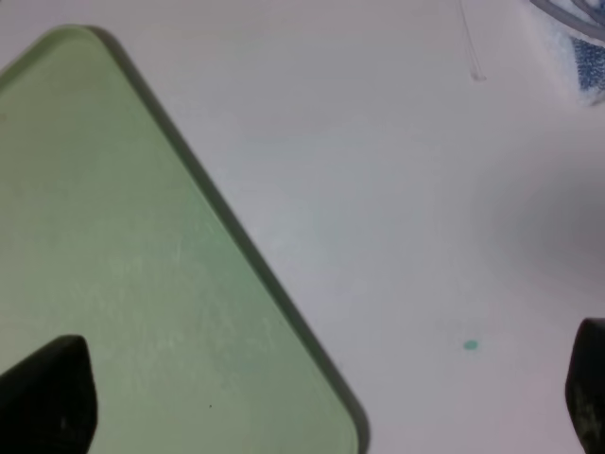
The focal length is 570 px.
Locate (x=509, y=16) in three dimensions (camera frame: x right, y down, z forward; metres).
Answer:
(0.129, -0.129, 0.362)

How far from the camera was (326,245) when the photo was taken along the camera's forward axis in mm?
391

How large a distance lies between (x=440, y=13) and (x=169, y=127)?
0.658 feet

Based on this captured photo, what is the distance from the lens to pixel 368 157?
384mm

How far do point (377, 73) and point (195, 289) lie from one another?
0.196m

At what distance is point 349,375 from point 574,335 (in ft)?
0.469

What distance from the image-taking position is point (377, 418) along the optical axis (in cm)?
38.4

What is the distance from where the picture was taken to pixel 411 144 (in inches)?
14.87

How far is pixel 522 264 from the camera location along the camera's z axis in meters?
0.363

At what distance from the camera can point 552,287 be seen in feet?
1.180

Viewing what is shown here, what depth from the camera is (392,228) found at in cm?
38.1

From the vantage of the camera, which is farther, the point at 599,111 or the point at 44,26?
the point at 44,26

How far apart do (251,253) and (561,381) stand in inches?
8.43

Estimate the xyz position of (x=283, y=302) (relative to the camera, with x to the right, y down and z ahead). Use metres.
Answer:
(-0.013, 0.054, 0.397)

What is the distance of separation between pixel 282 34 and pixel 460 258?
0.633 feet

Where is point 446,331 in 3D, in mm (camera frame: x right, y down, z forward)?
(94, 70, 374)

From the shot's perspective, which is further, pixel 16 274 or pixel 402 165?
pixel 16 274

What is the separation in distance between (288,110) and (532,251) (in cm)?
18.4

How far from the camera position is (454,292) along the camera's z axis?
37.3 cm

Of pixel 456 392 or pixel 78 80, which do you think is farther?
pixel 78 80

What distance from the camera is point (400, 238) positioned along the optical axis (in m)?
0.380
